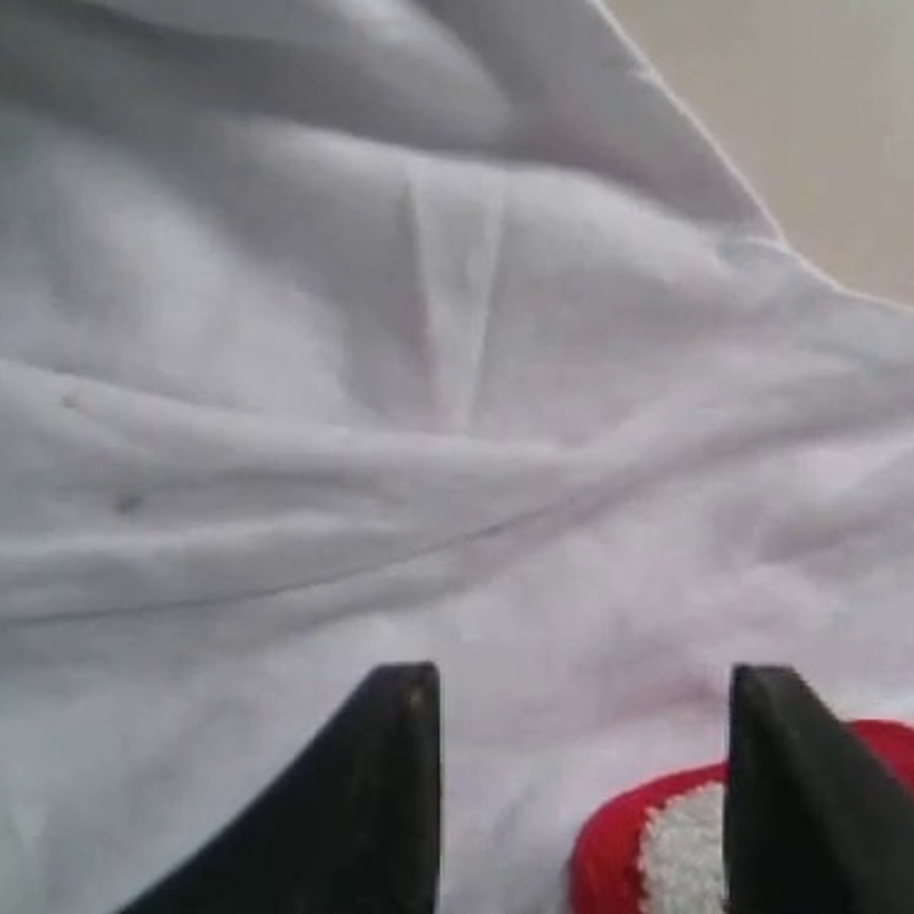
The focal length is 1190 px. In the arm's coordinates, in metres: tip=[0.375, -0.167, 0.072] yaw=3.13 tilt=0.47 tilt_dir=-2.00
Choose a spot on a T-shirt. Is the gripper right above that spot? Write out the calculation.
T-shirt: pixel (302, 317)
Going straight down, the gripper lands at: (482, 648)
Gap right in the image ≈ -0.033 m
Gap up in the image ≈ 0.059 m
Image right, in the arm's axes = (cos(yaw), sin(yaw)) = (cos(3.13), sin(3.13)) = (-1.000, 0.012)
Image up, in the arm's axes = (-sin(yaw), cos(yaw)) = (-0.012, -1.000)
Move = gap right · image right + gap up · image up = -0.033 · (-1.000, 0.012) + 0.059 · (-0.012, -1.000) = (0.032, -0.059) m
New position = tip + move = (0.375, -0.167) + (0.032, -0.059) = (0.407, -0.226) m
Length of the move = √(0.032² + (-0.059)²) = 0.067 m
Lined up (within 0.02 m)? 0.067 ≥ 0.02, so no
